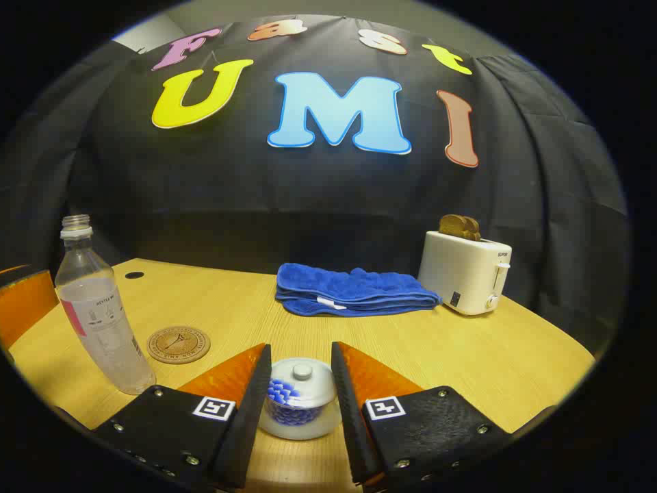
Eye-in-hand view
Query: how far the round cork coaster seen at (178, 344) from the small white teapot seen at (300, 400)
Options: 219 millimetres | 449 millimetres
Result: 219 millimetres
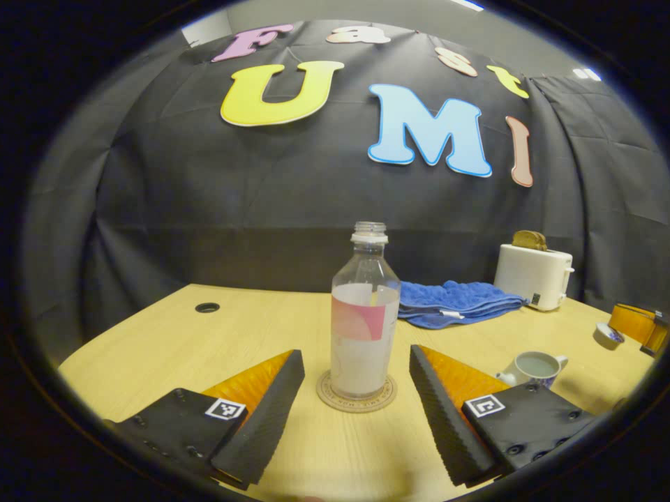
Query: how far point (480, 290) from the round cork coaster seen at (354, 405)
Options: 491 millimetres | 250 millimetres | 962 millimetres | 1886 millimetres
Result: 491 millimetres
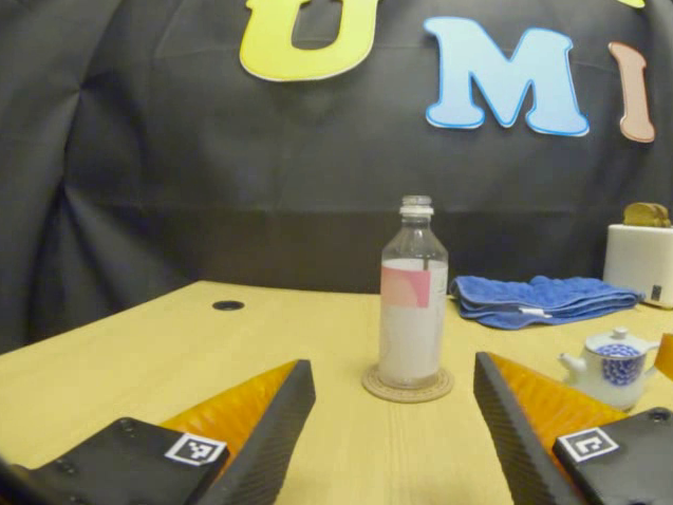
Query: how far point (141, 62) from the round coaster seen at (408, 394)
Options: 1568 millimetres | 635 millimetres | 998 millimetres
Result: 998 millimetres
